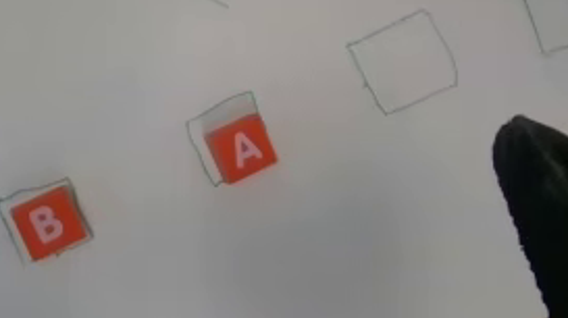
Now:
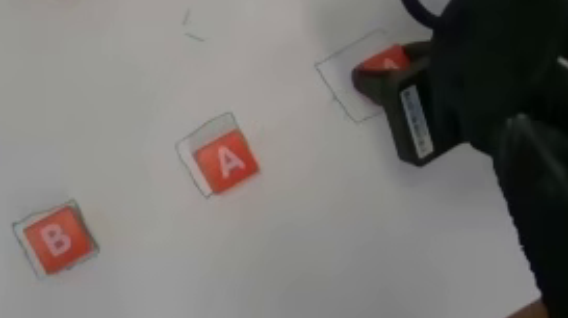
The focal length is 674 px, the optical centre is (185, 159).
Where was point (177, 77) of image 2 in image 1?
[195, 47]
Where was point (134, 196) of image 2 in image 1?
[136, 178]
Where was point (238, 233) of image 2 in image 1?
[247, 227]
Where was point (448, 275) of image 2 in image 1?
[463, 285]
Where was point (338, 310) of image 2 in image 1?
[344, 315]
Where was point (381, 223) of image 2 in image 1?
[400, 225]
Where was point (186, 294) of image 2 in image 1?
[185, 289]
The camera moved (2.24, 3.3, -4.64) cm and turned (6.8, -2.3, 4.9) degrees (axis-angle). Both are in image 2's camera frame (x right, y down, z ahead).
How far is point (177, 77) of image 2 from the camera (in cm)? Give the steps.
In image 1: (195, 47)
Lens distortion: small
Without the rotation = (195, 47) rotated by (-6.8, 2.3, -4.9) degrees = (216, 126)
Disparity in y = 126 - 77 = 49 px
Pixels from centre = 126 - 159 = -33 px
Depth = (focal length · move down - pixels from centre · move ahead) / disparity = (674 · 3.3 - (-33) · (-4.64)) / 49 = (2224.2 - 153.12) / 49 = 2071.08 / 49 = 42.3 cm
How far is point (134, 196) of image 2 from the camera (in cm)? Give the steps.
In image 1: (136, 178)
Lens distortion: small
Without the rotation = (136, 178) rotated by (-6.8, 2.3, -4.9) degrees = (168, 262)
Disparity in y = 262 - 196 = 66 px
Pixels from centre = 262 - 159 = 103 px
Depth = (focal length · move down - pixels from centre · move ahead) / disparity = (674 · 3.3 - 103 · (-4.64)) / 66 = (2224.2 - (-477.92)) / 66 = 2702.12 / 66 = 40.9 cm
